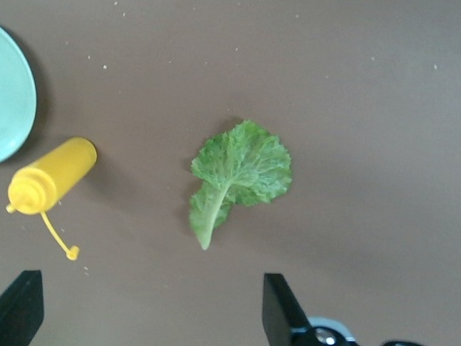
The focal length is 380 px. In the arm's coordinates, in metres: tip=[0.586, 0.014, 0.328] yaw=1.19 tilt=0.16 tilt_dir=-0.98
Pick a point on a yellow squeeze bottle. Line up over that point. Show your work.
Yellow squeeze bottle: pixel (37, 187)
Where the gripper would land: (192, 128)
Gap right in the picture ≈ -0.141 m
Gap up in the picture ≈ -0.026 m
Picture right, in the arm's axes = (cos(yaw), sin(yaw)) = (cos(1.19), sin(1.19)) = (0.372, 0.928)
Picture up, in the arm's axes = (-sin(yaw), cos(yaw)) = (-0.928, 0.372)
Move = gap right × picture right + gap up × picture up = -0.141 × (0.372, 0.928) + (-0.026) × (-0.928, 0.372) = (-0.028, -0.141) m
New position = tip + move = (0.586, 0.014) + (-0.028, -0.141) = (0.558, -0.127) m
Length of the move = √((-0.028)² + (-0.141)²) = 0.144 m
Already lined up (within 0.02 m)? 0.144 ≥ 0.02, so no
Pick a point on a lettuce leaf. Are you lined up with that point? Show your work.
Lettuce leaf: pixel (242, 164)
Where the gripper would land: (192, 128)
Gap right in the picture ≈ 0.062 m
Gap up in the picture ≈ -0.042 m
Picture right, in the arm's axes = (cos(yaw), sin(yaw)) = (cos(1.19), sin(1.19)) = (0.372, 0.928)
Picture up, in the arm's axes = (-sin(yaw), cos(yaw)) = (-0.928, 0.372)
Move = gap right × picture right + gap up × picture up = 0.062 × (0.372, 0.928) + (-0.042) × (-0.928, 0.372) = (0.062, 0.042) m
New position = tip + move = (0.586, 0.014) + (0.062, 0.042) = (0.648, 0.056) m
Length of the move = √(0.062² + 0.042²) = 0.075 m
Lined up (within 0.02 m)? 0.075 ≥ 0.02, so no
